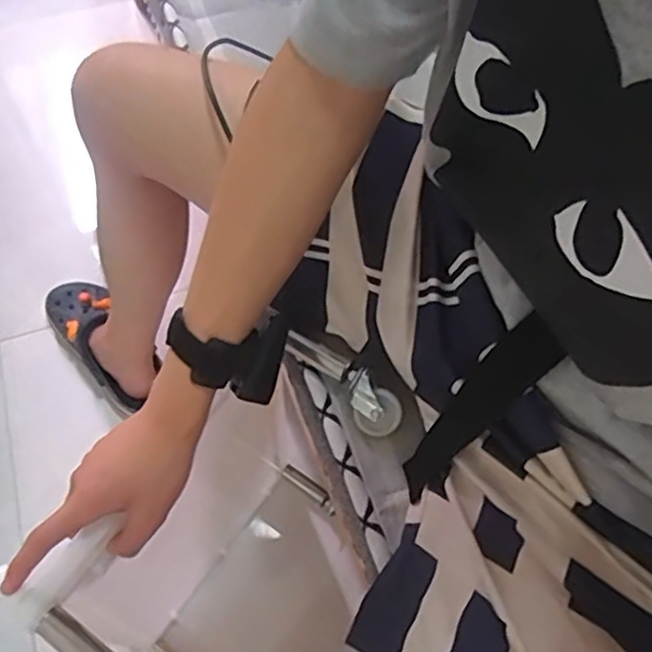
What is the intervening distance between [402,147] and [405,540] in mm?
296

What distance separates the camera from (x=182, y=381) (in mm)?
455

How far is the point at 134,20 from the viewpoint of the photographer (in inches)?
54.01

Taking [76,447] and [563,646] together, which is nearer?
[563,646]

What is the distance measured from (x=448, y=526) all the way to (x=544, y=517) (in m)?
0.065

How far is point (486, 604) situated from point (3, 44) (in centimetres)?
137.3

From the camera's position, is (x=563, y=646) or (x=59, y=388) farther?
(x=59, y=388)

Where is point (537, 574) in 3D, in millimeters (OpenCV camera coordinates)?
(122, 144, 393)

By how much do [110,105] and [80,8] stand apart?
0.892 m

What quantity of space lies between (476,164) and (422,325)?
140 millimetres

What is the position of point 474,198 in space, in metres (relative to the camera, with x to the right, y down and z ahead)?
(0.088, -0.076, 0.392)

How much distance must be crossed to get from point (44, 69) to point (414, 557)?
124.2cm

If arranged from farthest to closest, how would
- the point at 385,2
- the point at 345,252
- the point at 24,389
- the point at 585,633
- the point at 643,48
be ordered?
the point at 24,389, the point at 345,252, the point at 585,633, the point at 385,2, the point at 643,48

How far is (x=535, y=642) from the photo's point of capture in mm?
375

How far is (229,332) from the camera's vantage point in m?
0.440

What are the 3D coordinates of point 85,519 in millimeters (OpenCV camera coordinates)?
(-167, 133, 453)

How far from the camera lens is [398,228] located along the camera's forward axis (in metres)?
0.494

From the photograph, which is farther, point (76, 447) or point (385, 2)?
point (76, 447)

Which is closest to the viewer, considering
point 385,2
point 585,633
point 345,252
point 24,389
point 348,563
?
point 385,2

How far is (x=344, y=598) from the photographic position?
826 millimetres

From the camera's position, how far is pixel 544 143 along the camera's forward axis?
32.7 centimetres

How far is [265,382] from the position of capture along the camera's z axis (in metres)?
0.491

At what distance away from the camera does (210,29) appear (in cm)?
76.5
